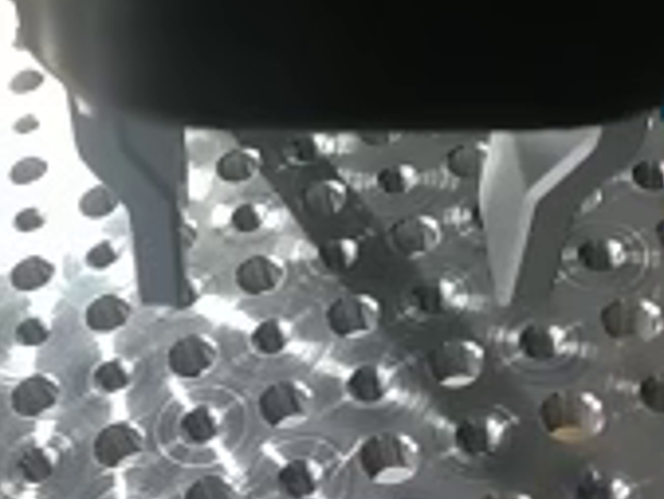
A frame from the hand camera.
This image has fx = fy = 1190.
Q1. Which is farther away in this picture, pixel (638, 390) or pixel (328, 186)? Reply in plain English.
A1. I'd go with pixel (328, 186).

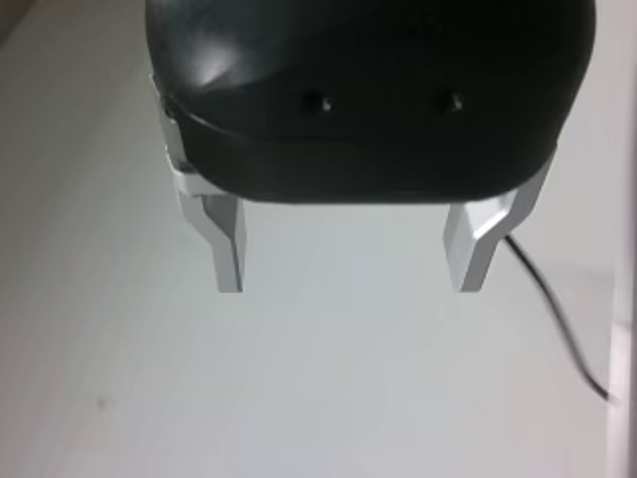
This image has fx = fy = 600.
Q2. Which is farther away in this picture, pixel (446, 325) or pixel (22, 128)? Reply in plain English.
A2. I'd go with pixel (22, 128).

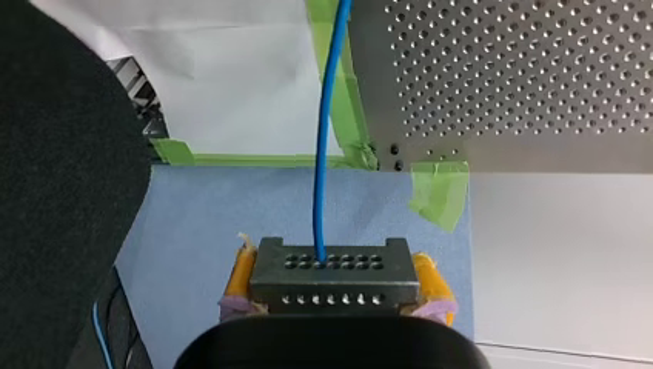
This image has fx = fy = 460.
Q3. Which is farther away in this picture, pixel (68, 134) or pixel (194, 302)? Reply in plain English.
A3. I'd go with pixel (194, 302).

